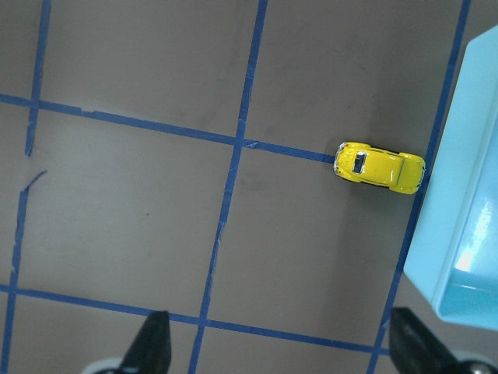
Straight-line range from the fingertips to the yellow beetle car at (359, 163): 29.6 centimetres.
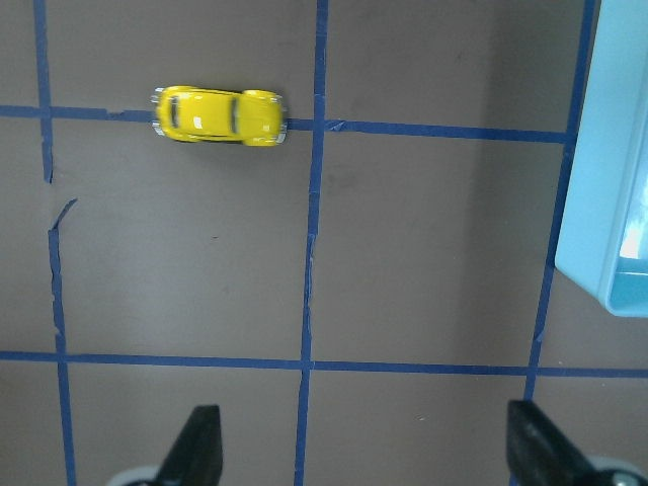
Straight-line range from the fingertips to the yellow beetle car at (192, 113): 31.6 centimetres.
